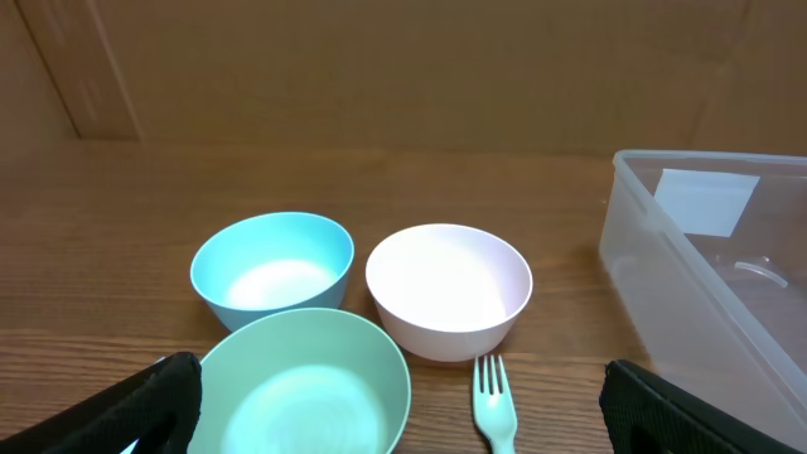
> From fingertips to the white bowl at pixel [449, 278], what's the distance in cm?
25.2 centimetres
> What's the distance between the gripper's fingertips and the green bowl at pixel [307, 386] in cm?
19.1 centimetres
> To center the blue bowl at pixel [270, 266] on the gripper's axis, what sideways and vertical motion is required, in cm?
left by 11.8 centimetres, then down by 11.6 centimetres
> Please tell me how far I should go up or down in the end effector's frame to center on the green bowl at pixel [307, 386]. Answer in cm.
down by 13.4 centimetres
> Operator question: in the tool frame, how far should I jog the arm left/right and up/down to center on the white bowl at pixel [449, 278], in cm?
right by 3.7 centimetres, then down by 11.6 centimetres
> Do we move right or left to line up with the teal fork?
right
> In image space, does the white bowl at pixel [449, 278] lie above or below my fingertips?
above
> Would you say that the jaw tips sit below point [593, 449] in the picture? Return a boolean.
false
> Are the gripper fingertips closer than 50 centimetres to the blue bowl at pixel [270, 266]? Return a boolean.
true
